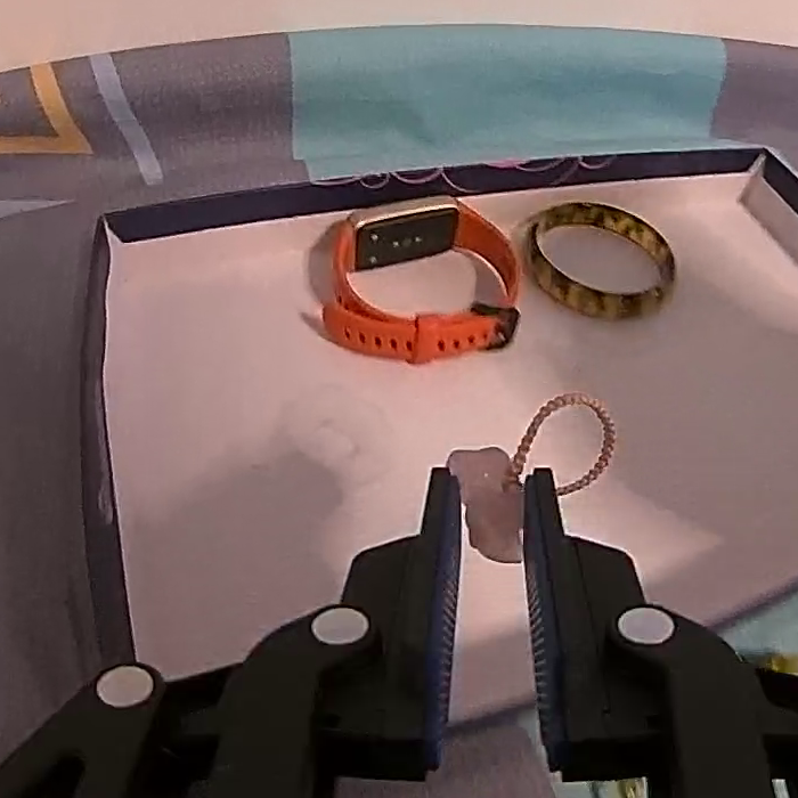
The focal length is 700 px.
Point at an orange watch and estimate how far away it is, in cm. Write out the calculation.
Location: (400, 234)
Endpoints: (332, 297), (518, 265)
Apparent span = sqrt((518 - 332)^2 + (297 - 265)^2) = 189 px
Physical span: about 6.8 cm
Distance from the camera = focal length * physical span / apparent span = 700 * 6.8 / 189 = 25.2 cm
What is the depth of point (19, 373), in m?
0.196
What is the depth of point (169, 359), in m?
0.212
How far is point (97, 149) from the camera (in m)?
0.286
